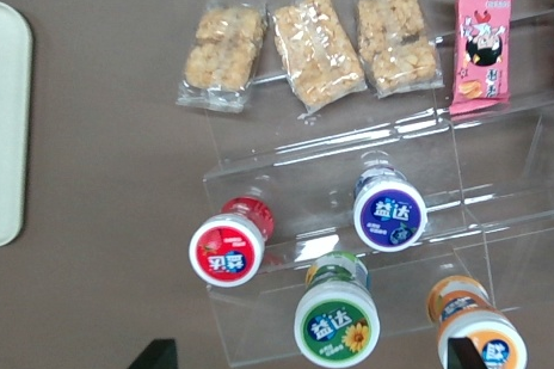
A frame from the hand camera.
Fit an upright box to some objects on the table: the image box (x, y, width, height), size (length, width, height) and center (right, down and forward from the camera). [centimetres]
1. clear plastic container: [189, 197, 84, 91]; [5.6, 5.3, 17.0]; [-2.5, 3.6, 44.2] cm

